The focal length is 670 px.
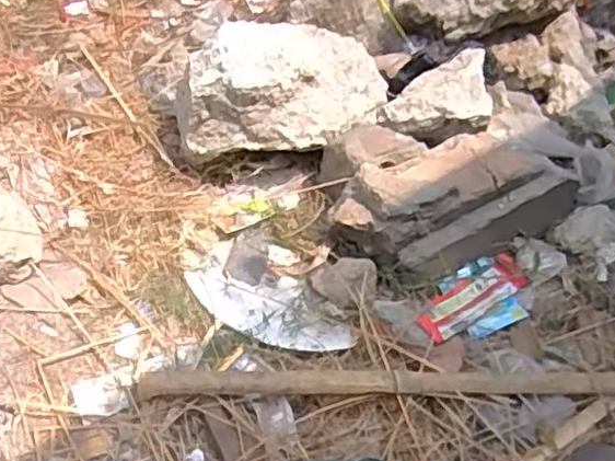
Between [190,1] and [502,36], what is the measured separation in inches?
26.27

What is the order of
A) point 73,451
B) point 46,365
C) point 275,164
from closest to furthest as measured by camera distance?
point 73,451 < point 46,365 < point 275,164

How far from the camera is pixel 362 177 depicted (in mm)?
1032

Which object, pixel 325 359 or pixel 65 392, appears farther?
pixel 325 359

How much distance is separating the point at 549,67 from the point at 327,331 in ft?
2.349

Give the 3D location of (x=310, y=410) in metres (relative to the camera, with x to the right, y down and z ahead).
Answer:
(-0.002, 0.247, 0.942)

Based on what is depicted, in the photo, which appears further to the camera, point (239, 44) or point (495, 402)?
point (239, 44)

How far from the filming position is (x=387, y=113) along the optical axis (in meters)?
1.211

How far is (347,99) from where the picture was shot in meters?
1.203

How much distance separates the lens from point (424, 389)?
0.931 metres

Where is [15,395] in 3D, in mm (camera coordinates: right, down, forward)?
(-411, 235, 888)

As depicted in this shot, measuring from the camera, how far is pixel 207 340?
0.978 meters

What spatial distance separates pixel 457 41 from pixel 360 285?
0.565m

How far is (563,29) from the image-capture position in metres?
1.446

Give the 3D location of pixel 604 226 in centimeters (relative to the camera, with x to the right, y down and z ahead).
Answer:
(44.2, -0.5, 116.1)

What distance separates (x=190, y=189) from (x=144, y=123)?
0.211 metres

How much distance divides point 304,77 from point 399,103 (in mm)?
173

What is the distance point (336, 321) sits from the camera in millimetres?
1024

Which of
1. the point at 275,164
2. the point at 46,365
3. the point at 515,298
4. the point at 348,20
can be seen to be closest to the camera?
the point at 46,365

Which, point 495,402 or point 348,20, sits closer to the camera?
point 495,402

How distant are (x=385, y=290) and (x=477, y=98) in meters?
0.374

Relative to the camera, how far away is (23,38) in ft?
4.507

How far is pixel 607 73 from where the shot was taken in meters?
1.483
